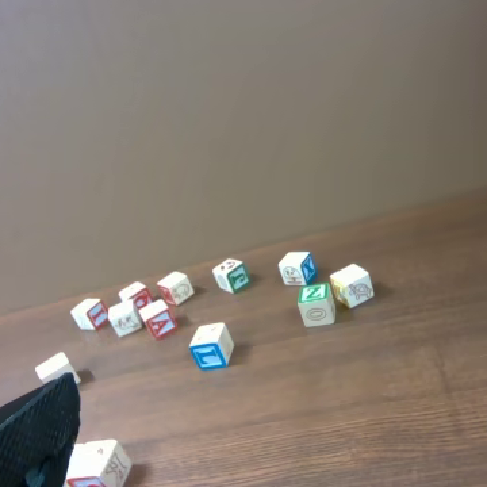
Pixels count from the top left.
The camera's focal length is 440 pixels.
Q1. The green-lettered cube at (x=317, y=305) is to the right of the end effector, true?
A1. yes

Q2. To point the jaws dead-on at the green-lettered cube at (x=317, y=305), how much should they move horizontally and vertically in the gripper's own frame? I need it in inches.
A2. 0.9 in to the right; 6.4 in down

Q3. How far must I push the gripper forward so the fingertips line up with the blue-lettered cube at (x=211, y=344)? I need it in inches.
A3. 10.4 in

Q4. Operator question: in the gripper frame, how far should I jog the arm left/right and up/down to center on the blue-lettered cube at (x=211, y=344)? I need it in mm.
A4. 78 mm to the left; 189 mm down

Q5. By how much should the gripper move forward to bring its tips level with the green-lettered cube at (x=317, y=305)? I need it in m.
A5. 0.292 m

